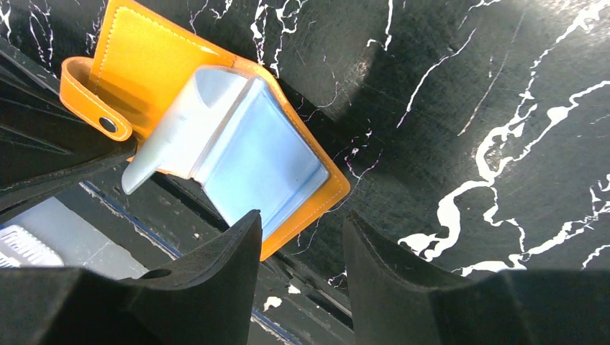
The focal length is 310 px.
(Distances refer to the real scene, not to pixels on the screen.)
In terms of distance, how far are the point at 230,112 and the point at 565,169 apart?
0.558ft

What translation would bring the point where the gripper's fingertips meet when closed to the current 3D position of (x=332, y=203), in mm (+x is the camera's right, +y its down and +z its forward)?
(17, -3, 26)

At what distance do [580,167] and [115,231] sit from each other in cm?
37.3

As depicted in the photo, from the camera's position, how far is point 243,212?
202mm

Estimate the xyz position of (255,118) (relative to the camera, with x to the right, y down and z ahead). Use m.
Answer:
(-0.028, -0.033, 0.177)

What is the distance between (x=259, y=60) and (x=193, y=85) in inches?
1.58

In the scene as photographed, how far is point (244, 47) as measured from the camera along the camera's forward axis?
0.174m

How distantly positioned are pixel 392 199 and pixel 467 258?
0.187ft

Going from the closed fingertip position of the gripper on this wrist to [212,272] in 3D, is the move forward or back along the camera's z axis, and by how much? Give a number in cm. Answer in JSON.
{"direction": "back", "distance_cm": 7.4}

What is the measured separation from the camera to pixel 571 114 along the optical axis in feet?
0.434

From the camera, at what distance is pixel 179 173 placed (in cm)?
20.6

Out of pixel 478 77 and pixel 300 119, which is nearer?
pixel 478 77

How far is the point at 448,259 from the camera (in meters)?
0.189

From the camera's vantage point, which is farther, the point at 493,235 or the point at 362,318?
the point at 493,235

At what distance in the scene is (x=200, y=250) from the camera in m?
0.094

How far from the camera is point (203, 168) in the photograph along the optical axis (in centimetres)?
21.0

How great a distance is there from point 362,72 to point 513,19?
0.066 metres

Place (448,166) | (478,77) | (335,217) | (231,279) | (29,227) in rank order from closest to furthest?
(231,279), (478,77), (448,166), (335,217), (29,227)

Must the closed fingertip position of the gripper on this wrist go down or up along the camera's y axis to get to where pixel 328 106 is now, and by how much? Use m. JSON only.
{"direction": "up", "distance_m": 0.057}

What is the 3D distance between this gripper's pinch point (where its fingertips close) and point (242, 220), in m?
0.033

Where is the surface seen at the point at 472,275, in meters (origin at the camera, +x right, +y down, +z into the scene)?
(0.101, 0.061, 0.187)

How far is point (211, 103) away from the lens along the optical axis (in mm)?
166

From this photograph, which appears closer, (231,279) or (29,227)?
(231,279)

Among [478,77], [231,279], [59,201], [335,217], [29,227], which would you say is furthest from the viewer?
[29,227]

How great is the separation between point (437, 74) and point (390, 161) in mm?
51

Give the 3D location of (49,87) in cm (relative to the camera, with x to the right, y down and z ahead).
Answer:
(-21.3, -7.4, 25.7)

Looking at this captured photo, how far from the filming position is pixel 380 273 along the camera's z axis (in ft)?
0.245
